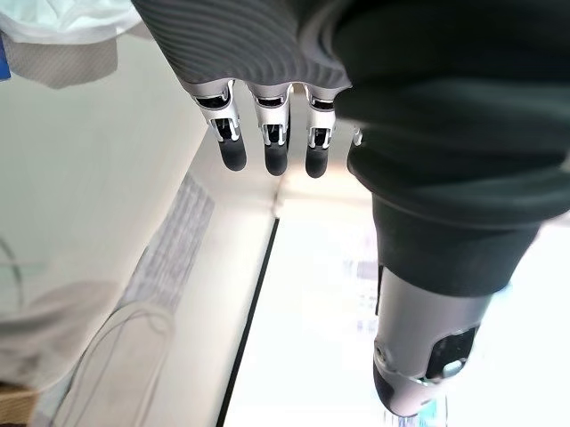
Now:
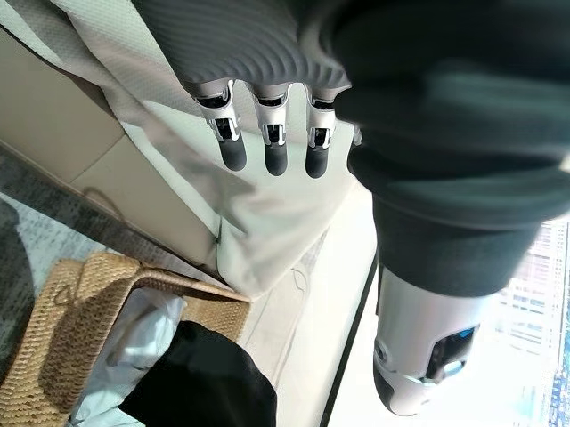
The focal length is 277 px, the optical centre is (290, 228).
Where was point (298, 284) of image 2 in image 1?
[156, 326]
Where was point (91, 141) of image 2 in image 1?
out of view
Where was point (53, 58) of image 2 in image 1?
out of view
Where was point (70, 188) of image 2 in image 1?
out of view
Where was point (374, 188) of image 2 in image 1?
on the gripper
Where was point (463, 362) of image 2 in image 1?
on the gripper
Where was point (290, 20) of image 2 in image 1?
on the gripper
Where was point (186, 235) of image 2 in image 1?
out of view
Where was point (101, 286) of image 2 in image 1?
out of view
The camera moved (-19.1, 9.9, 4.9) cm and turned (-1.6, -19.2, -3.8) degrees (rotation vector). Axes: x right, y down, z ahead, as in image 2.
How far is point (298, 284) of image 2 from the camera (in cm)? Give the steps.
In image 1: (156, 326)
Lens distortion: small
Corrected for the turn = (156, 326) rotated by (1.6, 19.2, 3.8) degrees = (253, 303)
Shift in x = 253 - 298 = -45 px
Pixels from centre = 253 - 290 = -37 px
Depth = (focal length * move right - pixels from centre * move ahead) / shift = (277 * (-19.1) - (-37) * 4.9) / (-45) = (-5290.7 - (-181.3)) / (-45) = -5109.4 / (-45) = 113.5 cm
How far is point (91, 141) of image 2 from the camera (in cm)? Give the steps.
In image 1: out of view, so can't triangulate
Estimated depth ≈ 26.1 cm
